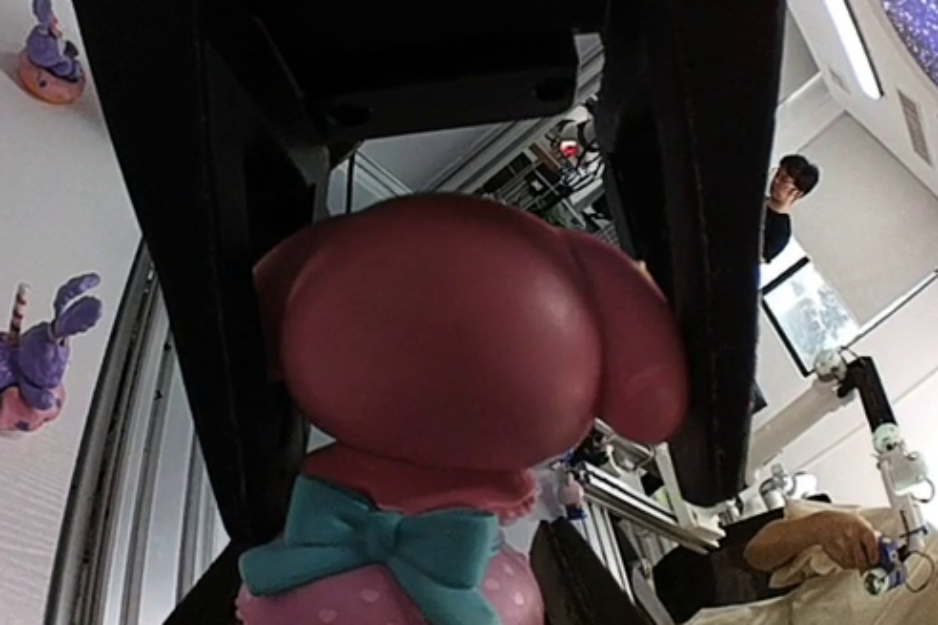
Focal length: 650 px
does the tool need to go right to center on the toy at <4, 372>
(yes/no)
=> no
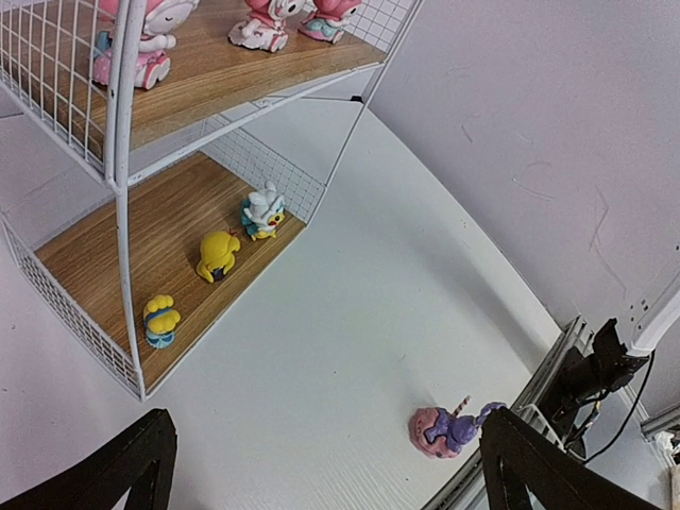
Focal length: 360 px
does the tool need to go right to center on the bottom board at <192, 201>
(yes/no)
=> no
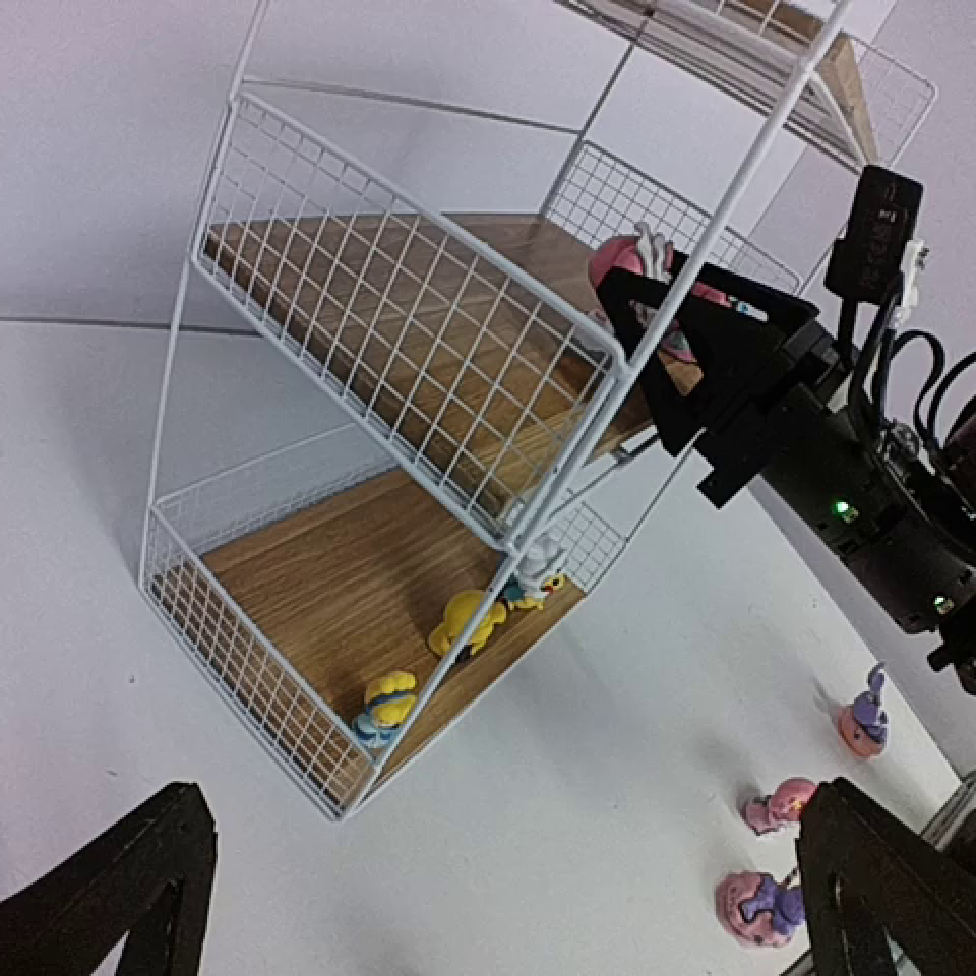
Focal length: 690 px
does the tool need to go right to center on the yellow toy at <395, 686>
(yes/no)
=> no
